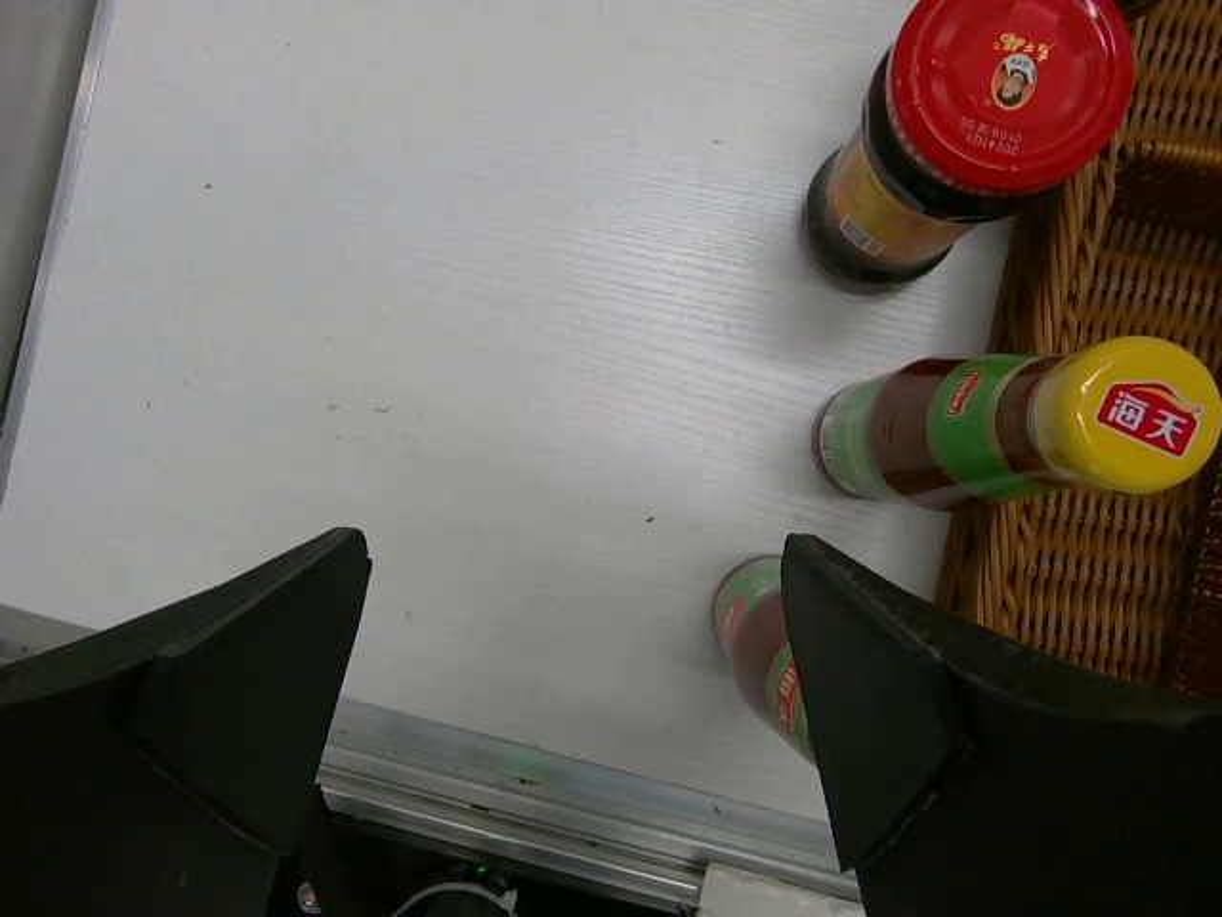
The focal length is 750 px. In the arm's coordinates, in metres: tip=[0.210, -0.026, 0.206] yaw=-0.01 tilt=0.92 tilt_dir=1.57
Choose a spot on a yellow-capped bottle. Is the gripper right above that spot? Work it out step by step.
Yellow-capped bottle: pixel (1121, 415)
Going straight down, the gripper lands at: (597, 517)
Error right in the image ≈ 0.112 m
Error up in the image ≈ 0.027 m
Image right, in the arm's axes = (cos(yaw), sin(yaw)) = (cos(-0.01), sin(-0.01)) = (1.000, -0.010)
Image up, in the arm's axes = (-sin(yaw), cos(yaw)) = (0.010, 1.000)
Move = error right × image right + error up × image up = 0.112 × (1.000, -0.010) + 0.027 × (0.010, 1.000) = (0.112, 0.026) m
Target = tip + move = (0.210, -0.026) + (0.112, 0.026) = (0.322, 0.000) m
Length of the move = √(0.112² + 0.026²) = 0.115 m
Lined up (within 0.02 m)? 0.115 ≥ 0.02, so no
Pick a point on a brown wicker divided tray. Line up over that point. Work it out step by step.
Brown wicker divided tray: pixel (1104, 581)
Going straight down, the gripper lands at: (597, 517)
Error right in the image ≈ 0.224 m
Error up in the image ≈ -0.029 m
Image right, in the arm's axes = (cos(yaw), sin(yaw)) = (cos(-0.01), sin(-0.01)) = (1.000, -0.010)
Image up, in the arm's axes = (-sin(yaw), cos(yaw)) = (0.010, 1.000)
Move = error right × image right + error up × image up = 0.224 × (1.000, -0.010) + (-0.029) × (0.010, 1.000) = (0.224, -0.031) m
Target = tip + move = (0.210, -0.026) + (0.224, -0.031) = (0.434, -0.057) m
Length of the move = √(0.224² + (-0.031)²) = 0.226 m
Lined up before moving (within 0.02 m)? 0.226 ≥ 0.02, so no
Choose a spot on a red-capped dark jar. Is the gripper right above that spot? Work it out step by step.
Red-capped dark jar: pixel (995, 96)
Going straight down, the gripper lands at: (597, 517)
Error right in the image ≈ 0.115 m
Error up in the image ≈ 0.121 m
Image right, in the arm's axes = (cos(yaw), sin(yaw)) = (cos(-0.01), sin(-0.01)) = (1.000, -0.010)
Image up, in the arm's axes = (-sin(yaw), cos(yaw)) = (0.010, 1.000)
Move = error right × image right + error up × image up = 0.115 × (1.000, -0.010) + 0.121 × (0.010, 1.000) = (0.116, 0.120) m
Target = tip + move = (0.210, -0.026) + (0.116, 0.120) = (0.326, 0.094) m
Length of the move = √(0.116² + 0.120²) = 0.167 m
Lined up (within 0.02 m)? 0.167 ≥ 0.02, so no
